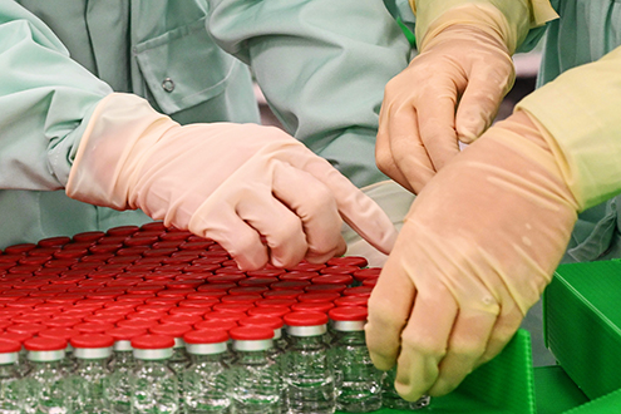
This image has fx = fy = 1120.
Prompt: the depth at the glass vial near column 153, row 392 in cm? Return JSON.
Response: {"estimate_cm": 60.0}

